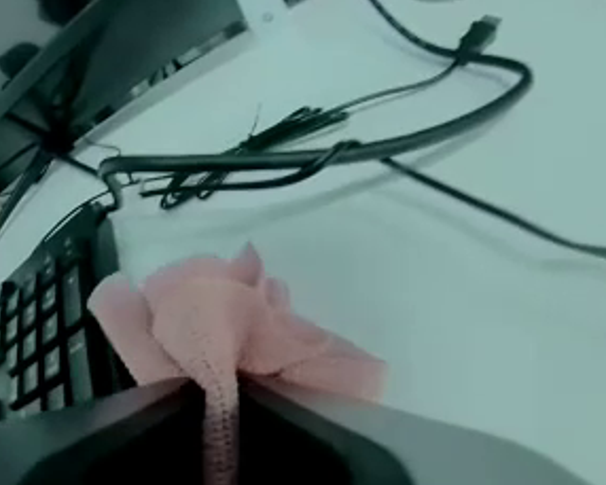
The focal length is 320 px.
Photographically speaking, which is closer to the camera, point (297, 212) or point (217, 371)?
point (217, 371)

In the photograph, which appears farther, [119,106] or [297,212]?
[119,106]

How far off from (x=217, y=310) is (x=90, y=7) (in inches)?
9.11

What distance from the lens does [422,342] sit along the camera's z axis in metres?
0.103

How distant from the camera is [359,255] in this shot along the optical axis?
0.127 m

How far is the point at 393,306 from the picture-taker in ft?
0.370

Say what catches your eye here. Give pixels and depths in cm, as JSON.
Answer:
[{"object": "pink cloth", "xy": [225, 339], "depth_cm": 9.6}, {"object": "keyboard", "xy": [13, 339], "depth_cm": 13.0}]

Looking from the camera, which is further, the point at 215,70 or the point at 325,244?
the point at 215,70

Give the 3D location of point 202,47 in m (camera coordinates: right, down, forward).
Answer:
(-0.106, -0.224, 0.315)

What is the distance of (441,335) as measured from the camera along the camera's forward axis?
0.102 metres

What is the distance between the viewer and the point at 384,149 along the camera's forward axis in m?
0.125

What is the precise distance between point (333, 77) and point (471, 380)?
184 millimetres

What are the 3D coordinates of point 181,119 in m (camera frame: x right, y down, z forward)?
(-0.104, -0.109, 0.254)

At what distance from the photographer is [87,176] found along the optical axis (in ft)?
0.907

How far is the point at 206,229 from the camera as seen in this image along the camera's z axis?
6.55 inches

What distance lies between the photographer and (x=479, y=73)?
0.153 meters

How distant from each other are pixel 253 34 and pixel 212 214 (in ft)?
0.784

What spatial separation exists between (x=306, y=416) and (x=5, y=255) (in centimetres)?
40.1
